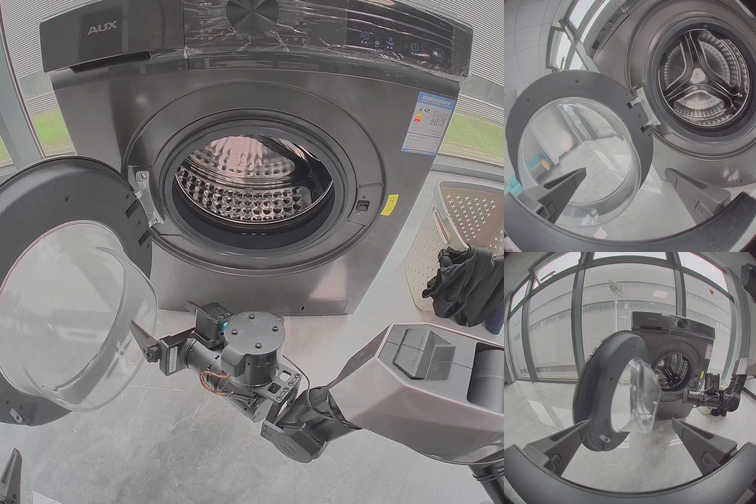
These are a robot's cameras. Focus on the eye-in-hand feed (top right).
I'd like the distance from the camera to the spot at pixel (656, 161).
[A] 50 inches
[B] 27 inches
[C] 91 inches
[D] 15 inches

[D] 15 inches

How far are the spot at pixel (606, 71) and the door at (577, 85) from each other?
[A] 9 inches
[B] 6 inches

[B] 6 inches

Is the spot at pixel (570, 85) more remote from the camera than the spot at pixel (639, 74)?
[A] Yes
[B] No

[B] No

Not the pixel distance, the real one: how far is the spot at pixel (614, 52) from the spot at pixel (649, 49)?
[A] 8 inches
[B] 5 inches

[B] 5 inches

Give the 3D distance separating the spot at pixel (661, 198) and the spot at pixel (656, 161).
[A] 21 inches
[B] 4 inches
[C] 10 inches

[C] 10 inches

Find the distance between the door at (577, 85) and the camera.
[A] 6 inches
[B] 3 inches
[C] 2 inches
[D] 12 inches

[A] 6 inches

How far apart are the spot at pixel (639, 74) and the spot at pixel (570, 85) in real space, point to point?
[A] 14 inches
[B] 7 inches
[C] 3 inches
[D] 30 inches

[B] 7 inches

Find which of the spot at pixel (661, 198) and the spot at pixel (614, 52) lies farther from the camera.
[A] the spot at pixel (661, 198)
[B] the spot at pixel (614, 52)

[A] the spot at pixel (661, 198)

